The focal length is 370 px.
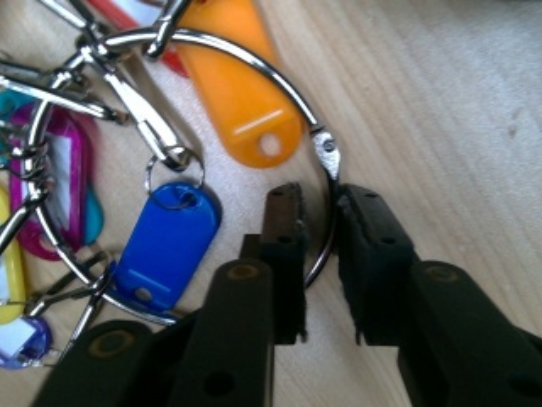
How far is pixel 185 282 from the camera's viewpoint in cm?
11.7

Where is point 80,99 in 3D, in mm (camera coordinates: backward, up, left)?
(-96, 27, 49)

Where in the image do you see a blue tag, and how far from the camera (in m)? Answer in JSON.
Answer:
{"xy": [168, 243], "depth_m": 0.112}

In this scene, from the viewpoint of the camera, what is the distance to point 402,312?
0.07m

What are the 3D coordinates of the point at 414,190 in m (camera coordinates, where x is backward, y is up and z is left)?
(-0.102, 0.004, -0.041)

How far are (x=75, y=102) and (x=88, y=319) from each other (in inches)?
2.83

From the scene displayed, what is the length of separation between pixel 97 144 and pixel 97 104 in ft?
0.05

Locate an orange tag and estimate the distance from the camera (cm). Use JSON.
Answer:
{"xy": [244, 94], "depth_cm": 9.4}

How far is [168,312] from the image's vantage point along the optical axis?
123mm

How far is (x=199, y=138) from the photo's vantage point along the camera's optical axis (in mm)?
104

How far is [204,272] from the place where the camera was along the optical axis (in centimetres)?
11.8

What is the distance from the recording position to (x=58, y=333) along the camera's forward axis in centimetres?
13.3

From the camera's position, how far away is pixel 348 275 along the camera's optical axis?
0.282 ft

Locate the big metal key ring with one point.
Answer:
[322, 153]

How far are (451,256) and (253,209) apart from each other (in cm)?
6.1

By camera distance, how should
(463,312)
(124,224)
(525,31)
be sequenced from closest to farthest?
(463,312) → (525,31) → (124,224)

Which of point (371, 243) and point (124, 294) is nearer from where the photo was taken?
point (371, 243)

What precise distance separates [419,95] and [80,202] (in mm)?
100

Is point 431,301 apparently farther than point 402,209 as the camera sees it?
No

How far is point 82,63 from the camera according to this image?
3.75 inches
